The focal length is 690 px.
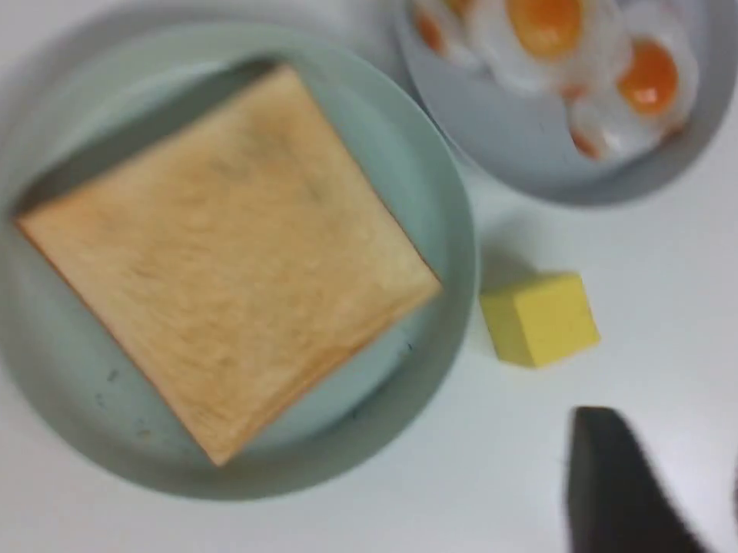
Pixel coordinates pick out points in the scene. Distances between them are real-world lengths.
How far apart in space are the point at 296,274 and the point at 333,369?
0.041m

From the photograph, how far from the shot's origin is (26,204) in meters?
0.262

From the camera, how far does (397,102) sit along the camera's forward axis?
29.3 cm

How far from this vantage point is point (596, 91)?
1.096 feet

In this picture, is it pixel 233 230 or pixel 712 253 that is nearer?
pixel 233 230

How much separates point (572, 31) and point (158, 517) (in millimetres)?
276

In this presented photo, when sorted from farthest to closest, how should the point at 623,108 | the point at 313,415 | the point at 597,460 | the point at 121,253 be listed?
the point at 623,108 → the point at 313,415 → the point at 121,253 → the point at 597,460

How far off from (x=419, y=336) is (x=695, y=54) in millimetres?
211

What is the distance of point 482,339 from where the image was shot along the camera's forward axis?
0.324 m

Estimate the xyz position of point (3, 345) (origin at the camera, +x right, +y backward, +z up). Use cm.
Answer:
(-12.7, -25.3, -2.4)

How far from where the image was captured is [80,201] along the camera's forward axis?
0.257 metres

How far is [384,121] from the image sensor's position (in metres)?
0.303

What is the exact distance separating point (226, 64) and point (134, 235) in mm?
79

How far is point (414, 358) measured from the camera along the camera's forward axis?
0.308 metres

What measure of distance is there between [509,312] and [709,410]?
0.147 metres

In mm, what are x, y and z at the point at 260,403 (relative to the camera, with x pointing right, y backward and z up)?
(-42, -275, -50)

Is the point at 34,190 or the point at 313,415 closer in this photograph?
the point at 34,190

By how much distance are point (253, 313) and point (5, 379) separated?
92 millimetres

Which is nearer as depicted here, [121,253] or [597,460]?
[597,460]

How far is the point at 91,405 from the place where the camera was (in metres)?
0.272

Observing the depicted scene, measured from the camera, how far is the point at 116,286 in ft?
0.855

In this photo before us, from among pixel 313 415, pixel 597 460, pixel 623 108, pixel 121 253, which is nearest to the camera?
pixel 597 460

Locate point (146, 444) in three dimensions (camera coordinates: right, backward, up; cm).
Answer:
(-8.6, -27.6, -6.5)
